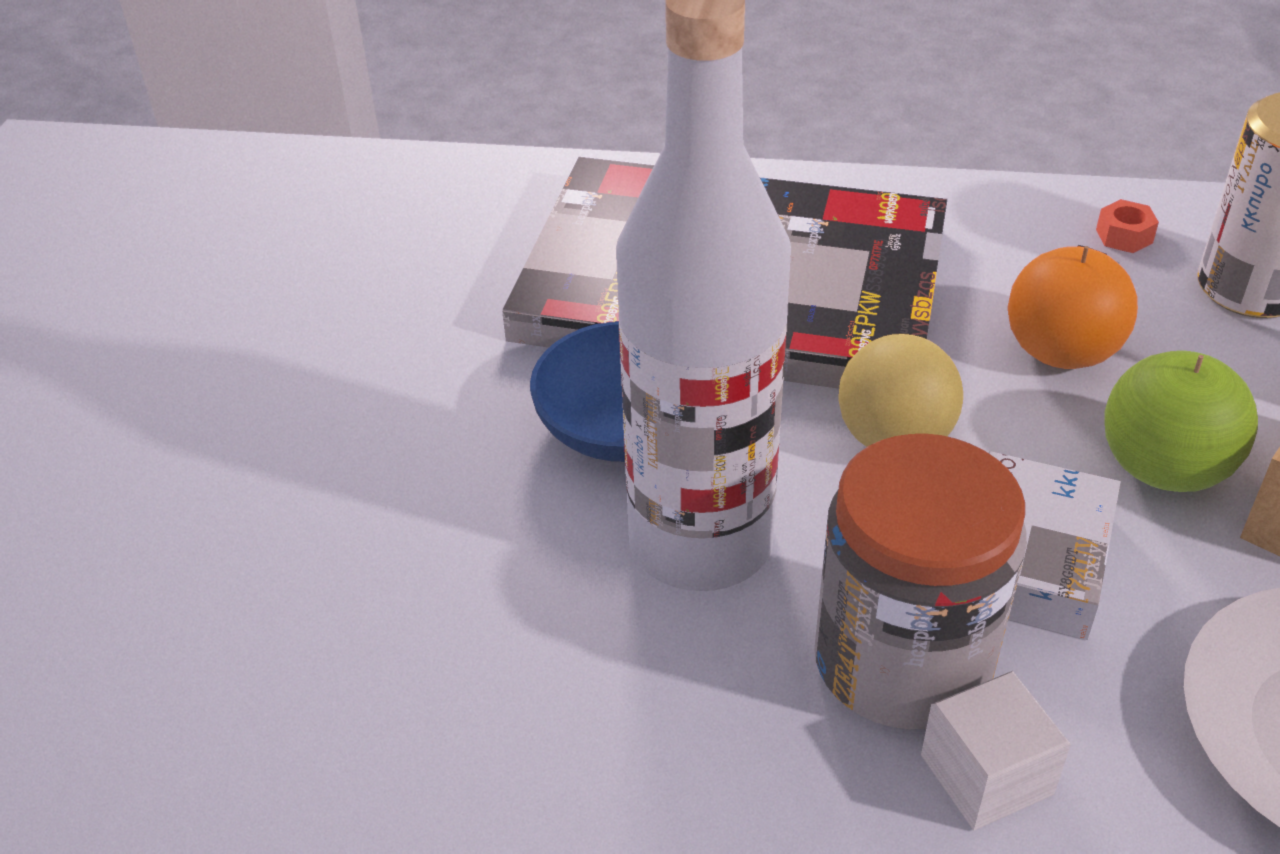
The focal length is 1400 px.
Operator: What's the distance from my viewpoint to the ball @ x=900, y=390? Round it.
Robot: 29 in
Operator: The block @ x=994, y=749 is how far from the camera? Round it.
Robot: 23 in
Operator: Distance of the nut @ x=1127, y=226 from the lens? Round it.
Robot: 35 in
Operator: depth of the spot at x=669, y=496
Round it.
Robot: 26 in
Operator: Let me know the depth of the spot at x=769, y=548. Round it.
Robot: 28 in
